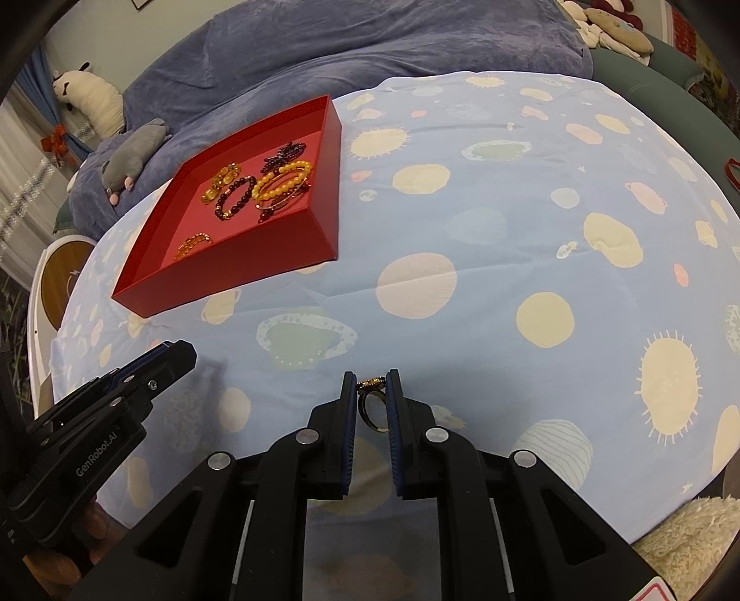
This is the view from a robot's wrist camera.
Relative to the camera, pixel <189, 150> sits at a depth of 744 mm.
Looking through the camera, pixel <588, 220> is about 158 mm away.
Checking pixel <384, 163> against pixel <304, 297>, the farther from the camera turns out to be pixel <384, 163>.
